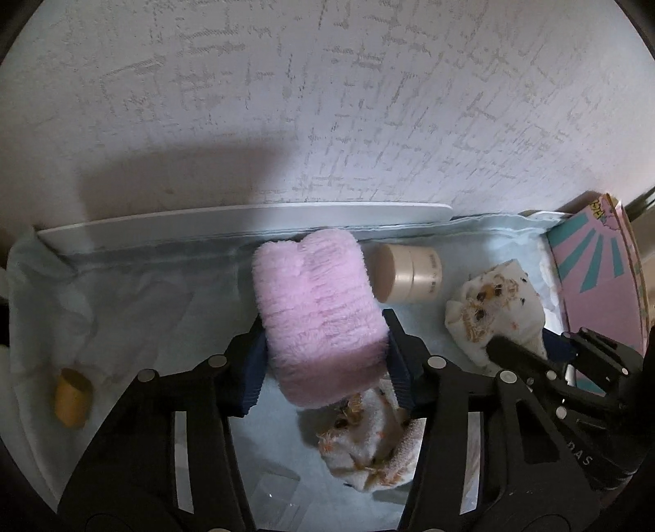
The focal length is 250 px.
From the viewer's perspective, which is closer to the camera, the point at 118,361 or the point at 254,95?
the point at 254,95

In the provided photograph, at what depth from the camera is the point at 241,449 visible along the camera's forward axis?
0.11m

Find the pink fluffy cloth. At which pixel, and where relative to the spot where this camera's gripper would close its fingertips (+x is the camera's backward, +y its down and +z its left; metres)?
[317,315], offset (0.032, -0.016, 0.003)

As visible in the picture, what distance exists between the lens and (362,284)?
0.11m

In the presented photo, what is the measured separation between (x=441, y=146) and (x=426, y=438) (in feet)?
0.37

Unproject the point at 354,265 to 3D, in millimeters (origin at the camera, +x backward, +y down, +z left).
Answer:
(-109, -1, -12)

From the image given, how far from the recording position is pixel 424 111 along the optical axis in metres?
0.08

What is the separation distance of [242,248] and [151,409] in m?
0.10

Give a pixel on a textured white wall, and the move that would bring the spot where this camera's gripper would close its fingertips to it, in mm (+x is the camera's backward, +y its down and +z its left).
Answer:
(327,102), offset (58, -91, -1)

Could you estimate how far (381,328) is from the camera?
9.9 cm

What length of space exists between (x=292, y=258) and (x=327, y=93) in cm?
6.8

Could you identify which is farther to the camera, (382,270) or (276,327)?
(382,270)

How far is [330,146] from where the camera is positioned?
92mm

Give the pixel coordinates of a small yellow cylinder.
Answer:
(72, 402)

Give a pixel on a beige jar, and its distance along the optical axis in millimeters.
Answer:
(407, 274), 131 millimeters

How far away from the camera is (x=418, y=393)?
0.07m

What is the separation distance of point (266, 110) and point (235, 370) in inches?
3.43

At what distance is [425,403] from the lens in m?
0.06

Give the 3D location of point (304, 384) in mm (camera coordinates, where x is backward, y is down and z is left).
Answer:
(-91, 45, 8)

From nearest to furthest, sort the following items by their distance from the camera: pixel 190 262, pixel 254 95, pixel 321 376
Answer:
pixel 254 95
pixel 321 376
pixel 190 262

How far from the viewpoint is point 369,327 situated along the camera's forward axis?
0.321 feet
